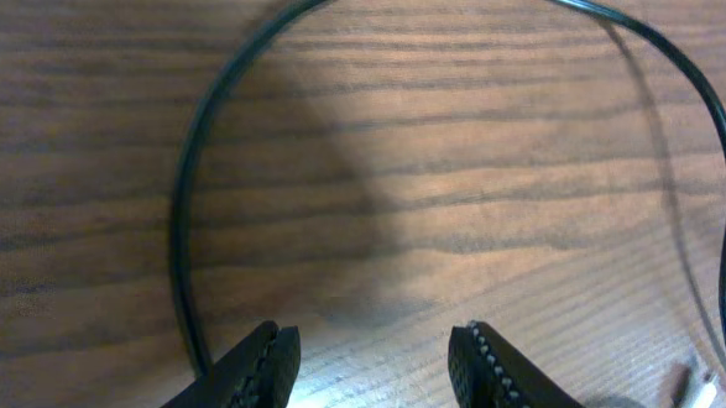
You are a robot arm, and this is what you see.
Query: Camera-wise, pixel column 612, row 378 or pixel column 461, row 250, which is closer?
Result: pixel column 461, row 250
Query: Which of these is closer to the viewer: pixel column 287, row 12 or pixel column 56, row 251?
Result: pixel column 56, row 251
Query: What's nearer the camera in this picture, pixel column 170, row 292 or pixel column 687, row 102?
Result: pixel column 170, row 292
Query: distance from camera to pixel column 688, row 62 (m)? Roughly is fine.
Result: about 0.19 m
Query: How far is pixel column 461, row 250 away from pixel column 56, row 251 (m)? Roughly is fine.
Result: about 0.12 m
